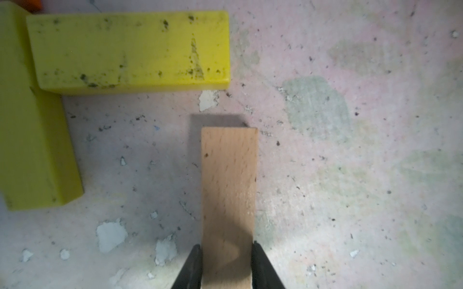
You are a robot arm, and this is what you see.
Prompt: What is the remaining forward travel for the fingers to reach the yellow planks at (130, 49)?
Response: 2.5cm

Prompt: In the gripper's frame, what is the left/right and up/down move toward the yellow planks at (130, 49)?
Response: left: 4.4cm and up: 9.4cm

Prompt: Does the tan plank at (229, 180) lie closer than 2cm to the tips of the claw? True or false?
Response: false

